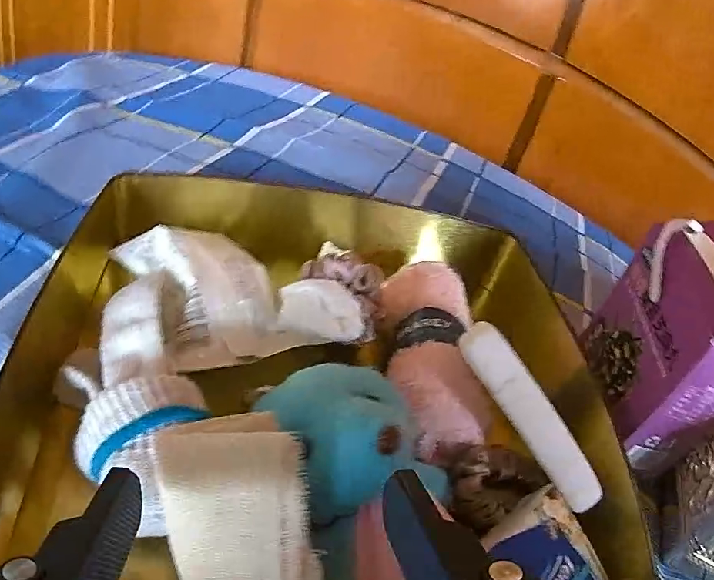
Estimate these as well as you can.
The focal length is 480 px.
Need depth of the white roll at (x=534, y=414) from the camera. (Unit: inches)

That's 7.3 in.

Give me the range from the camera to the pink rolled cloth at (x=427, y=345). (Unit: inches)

Around 9.4 in.

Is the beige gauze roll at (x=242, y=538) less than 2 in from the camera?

no

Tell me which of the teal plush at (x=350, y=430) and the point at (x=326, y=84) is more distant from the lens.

The point at (x=326, y=84), it's more distant.

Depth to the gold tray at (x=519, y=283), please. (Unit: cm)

It's 31.3 cm away.

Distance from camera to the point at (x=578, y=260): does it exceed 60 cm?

no

